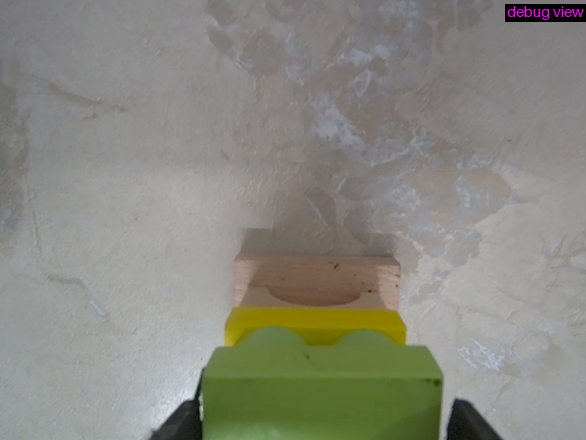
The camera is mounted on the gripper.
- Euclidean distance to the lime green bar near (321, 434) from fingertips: 0.004 meters.
